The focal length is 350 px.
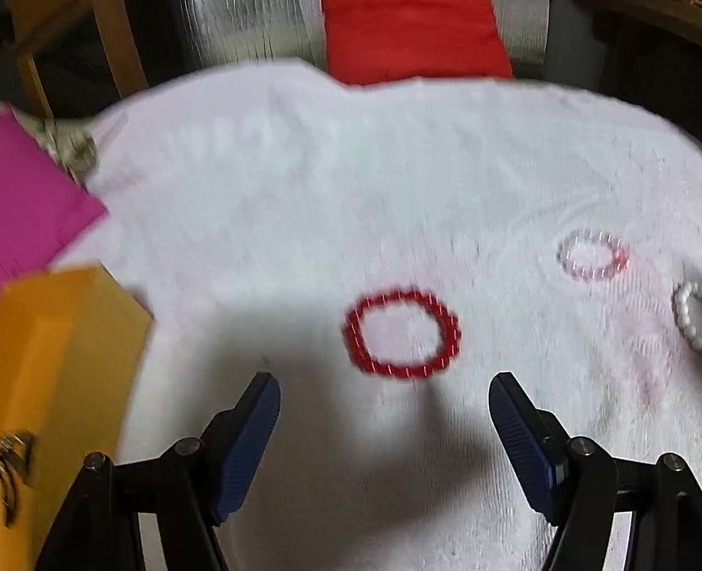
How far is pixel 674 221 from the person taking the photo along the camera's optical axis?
20.9cm

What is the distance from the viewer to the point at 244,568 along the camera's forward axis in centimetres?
11.8

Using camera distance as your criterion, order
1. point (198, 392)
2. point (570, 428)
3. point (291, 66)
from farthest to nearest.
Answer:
point (291, 66), point (198, 392), point (570, 428)

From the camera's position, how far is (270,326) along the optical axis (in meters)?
0.210

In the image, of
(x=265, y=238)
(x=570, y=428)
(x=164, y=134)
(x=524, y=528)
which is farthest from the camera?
(x=164, y=134)

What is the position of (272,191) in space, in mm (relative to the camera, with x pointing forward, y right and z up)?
(313, -75, 88)

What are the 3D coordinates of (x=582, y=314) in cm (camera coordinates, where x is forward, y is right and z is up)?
(17.2, 13.7, -1.7)

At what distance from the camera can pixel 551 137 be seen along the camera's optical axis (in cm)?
31.8

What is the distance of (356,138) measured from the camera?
1.189ft

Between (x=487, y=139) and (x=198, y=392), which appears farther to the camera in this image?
(x=487, y=139)

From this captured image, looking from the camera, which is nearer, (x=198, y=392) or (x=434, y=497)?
(x=434, y=497)

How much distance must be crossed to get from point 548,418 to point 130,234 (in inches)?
15.40

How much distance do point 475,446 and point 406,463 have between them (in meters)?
0.033

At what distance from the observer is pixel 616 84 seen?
2.264 ft

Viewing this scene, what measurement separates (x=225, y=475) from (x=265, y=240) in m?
0.214

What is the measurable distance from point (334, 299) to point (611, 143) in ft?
1.263

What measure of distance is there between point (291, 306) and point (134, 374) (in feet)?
0.393

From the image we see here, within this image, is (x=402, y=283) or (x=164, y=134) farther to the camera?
(x=164, y=134)

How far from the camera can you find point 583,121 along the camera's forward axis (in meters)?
0.350

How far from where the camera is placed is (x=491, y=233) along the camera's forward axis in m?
0.225

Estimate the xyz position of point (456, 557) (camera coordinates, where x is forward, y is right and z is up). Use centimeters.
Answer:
(11.0, 4.2, -11.8)

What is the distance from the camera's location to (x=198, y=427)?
6.75 inches

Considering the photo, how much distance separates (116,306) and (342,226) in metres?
0.171
